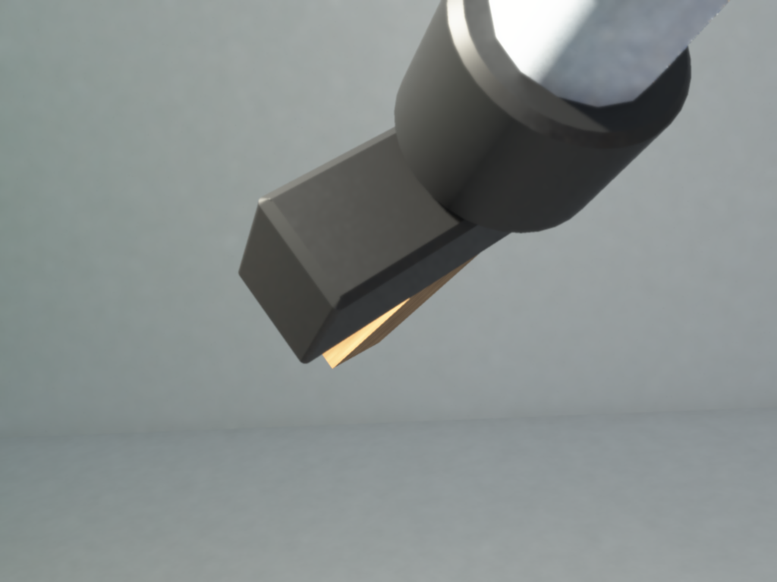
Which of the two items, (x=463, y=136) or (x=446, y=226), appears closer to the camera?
(x=463, y=136)

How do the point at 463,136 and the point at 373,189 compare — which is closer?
the point at 463,136

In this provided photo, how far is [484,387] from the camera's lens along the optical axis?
3116 mm

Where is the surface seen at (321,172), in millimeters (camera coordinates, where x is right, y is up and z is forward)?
(-20, 35, 256)

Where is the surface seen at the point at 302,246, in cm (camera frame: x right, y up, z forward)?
(-2.4, 1.3, 24.6)

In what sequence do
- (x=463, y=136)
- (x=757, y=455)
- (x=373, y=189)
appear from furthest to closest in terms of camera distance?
1. (x=757, y=455)
2. (x=373, y=189)
3. (x=463, y=136)

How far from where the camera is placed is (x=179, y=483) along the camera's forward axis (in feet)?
9.593

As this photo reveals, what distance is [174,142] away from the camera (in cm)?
305.3

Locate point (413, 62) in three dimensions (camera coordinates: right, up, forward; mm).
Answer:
(7, 66, 252)

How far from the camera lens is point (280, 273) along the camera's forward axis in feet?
0.865

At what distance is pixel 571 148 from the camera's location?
0.714 ft

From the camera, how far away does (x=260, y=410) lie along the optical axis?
10.774ft

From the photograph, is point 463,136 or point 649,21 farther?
point 463,136

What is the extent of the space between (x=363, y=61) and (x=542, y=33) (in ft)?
9.056

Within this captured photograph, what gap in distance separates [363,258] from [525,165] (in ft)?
0.174

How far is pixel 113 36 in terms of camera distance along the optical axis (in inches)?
117.48

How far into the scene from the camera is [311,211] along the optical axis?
250mm

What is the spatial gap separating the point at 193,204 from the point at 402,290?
2.920m

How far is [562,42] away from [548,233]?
2.775 m

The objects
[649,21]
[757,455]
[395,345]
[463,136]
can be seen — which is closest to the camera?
[649,21]

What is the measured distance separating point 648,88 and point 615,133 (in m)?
0.019

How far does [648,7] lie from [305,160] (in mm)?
2856

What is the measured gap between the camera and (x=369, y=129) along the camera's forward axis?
2.931 m
